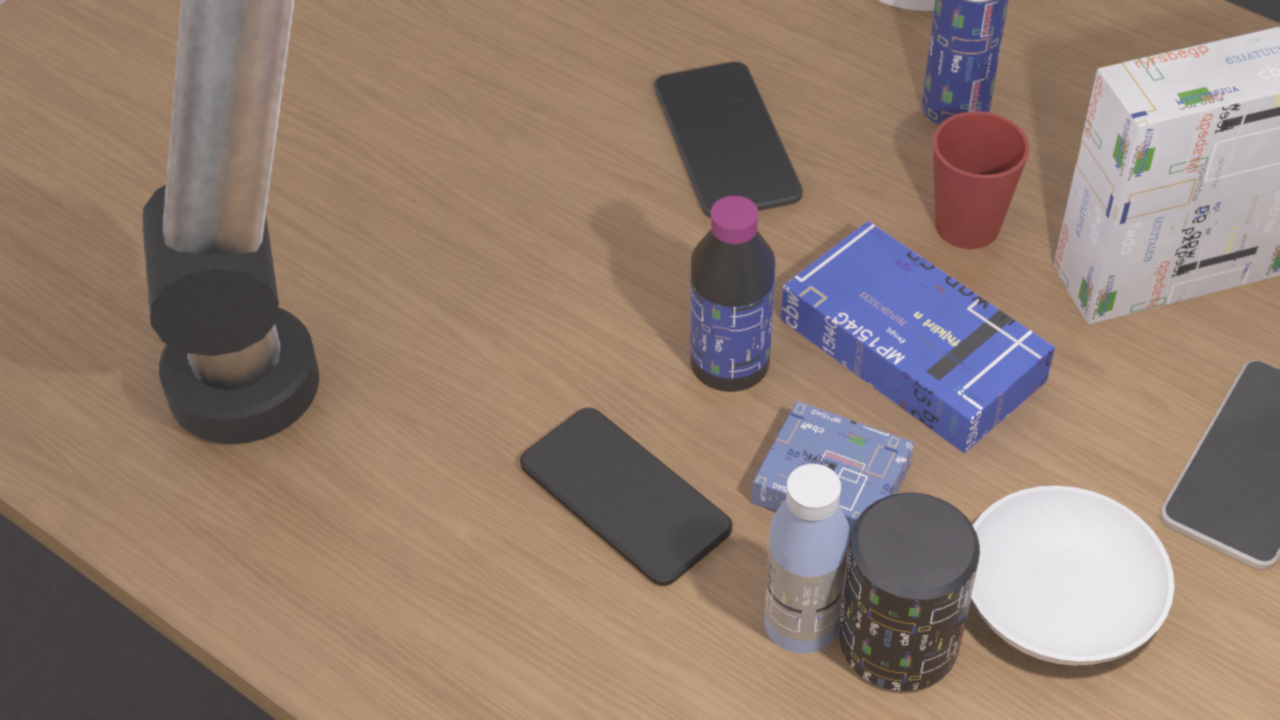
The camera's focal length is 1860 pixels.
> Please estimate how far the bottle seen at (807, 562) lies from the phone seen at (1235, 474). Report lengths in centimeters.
33.1 cm
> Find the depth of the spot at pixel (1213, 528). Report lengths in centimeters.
119.0 cm
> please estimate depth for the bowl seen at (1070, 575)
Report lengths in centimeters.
117.4 cm
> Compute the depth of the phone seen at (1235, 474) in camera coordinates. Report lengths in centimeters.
121.7 cm
